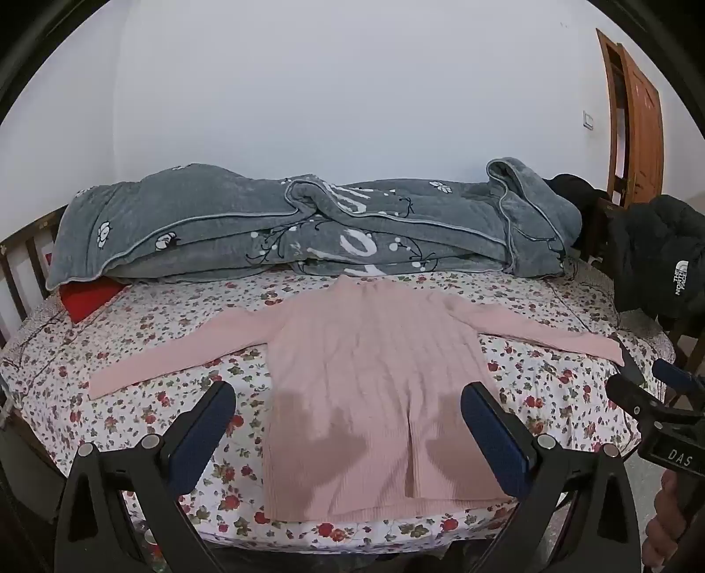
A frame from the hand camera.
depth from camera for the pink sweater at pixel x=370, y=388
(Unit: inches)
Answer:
Estimated at 14.4 in.
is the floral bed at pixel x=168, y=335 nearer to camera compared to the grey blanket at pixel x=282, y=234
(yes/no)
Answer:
Yes.
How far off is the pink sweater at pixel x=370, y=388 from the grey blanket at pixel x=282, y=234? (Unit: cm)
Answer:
Roughly 46.0 cm.
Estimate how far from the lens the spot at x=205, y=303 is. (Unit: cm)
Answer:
Maybe 58.8 cm.
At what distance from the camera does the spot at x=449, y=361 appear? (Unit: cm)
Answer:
40.5 cm or so.
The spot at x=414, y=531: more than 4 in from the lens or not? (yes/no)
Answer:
Yes.
